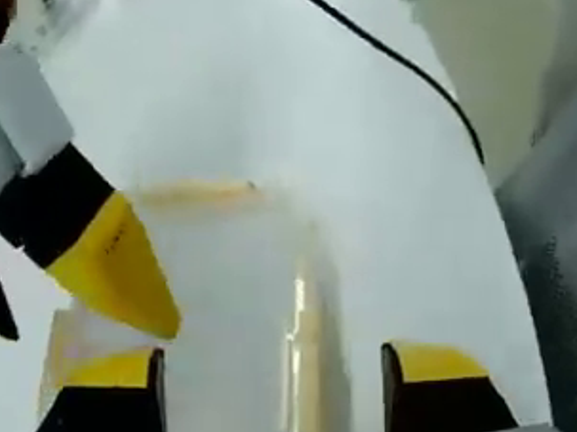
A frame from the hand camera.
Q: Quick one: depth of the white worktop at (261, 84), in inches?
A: 12.5
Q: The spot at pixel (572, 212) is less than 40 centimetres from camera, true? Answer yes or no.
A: yes
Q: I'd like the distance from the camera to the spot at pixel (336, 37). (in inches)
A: 13.1
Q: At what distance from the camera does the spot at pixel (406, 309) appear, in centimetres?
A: 20.1
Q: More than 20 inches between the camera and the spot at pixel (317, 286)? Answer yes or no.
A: no
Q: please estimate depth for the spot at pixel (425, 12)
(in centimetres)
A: 157.2
